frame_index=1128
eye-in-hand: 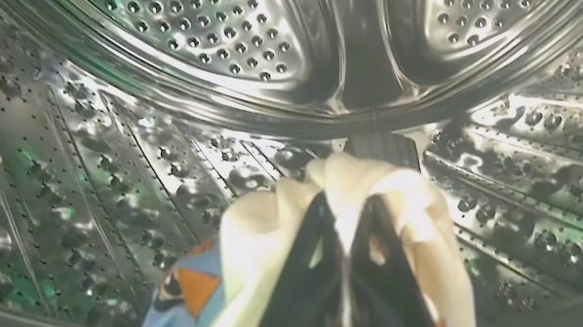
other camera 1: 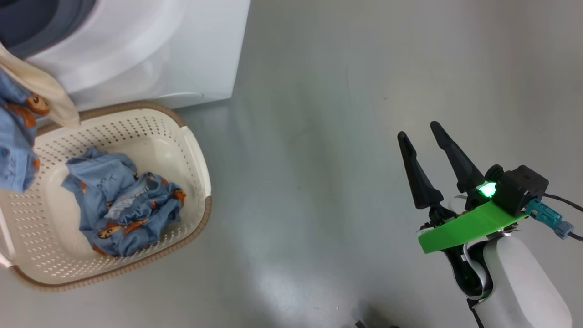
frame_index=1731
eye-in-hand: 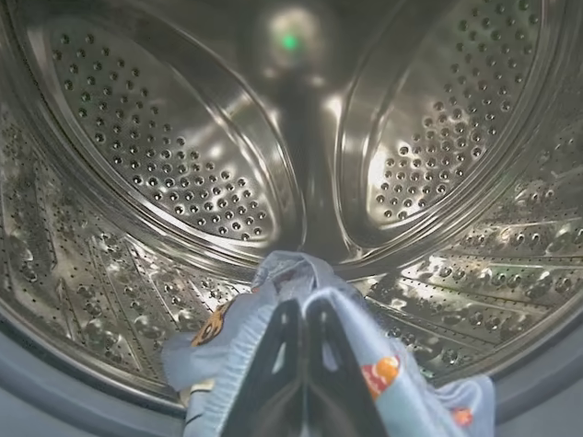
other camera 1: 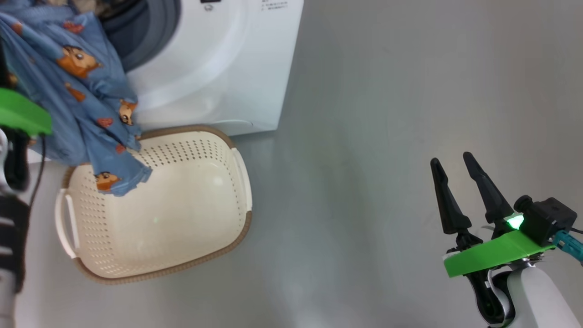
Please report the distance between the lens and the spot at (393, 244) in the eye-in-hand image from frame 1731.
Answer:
The camera is separated from the spot at (393, 244) in the eye-in-hand image from frame 1731 by 530 millimetres.
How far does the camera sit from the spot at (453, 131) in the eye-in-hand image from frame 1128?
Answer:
The spot at (453, 131) in the eye-in-hand image from frame 1128 lies at roughly 407 millimetres from the camera.
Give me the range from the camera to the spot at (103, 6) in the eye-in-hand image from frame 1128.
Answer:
The camera depth at the spot at (103, 6) in the eye-in-hand image from frame 1128 is 389 millimetres.
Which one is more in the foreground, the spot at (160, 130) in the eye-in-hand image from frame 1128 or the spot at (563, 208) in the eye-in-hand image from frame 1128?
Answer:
Of the spot at (563, 208) in the eye-in-hand image from frame 1128 and the spot at (160, 130) in the eye-in-hand image from frame 1128, the one nearer the lens is the spot at (563, 208) in the eye-in-hand image from frame 1128.
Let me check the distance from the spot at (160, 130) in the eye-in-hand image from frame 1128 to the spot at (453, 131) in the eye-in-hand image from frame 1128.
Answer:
Measured point to point, the spot at (160, 130) in the eye-in-hand image from frame 1128 and the spot at (453, 131) in the eye-in-hand image from frame 1128 are 245 millimetres apart.
